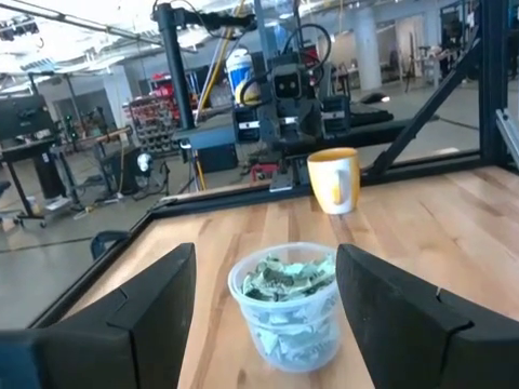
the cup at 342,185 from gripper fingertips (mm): 400
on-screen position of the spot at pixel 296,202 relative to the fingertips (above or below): above
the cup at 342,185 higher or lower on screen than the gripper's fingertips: higher
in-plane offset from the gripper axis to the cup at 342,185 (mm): 136 to the right and 93 down
